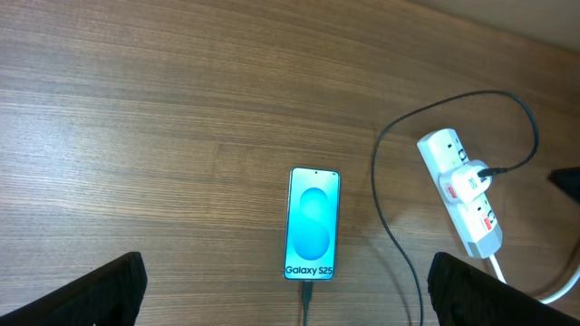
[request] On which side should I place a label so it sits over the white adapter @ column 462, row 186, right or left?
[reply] right
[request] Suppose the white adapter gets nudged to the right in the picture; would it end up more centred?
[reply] no
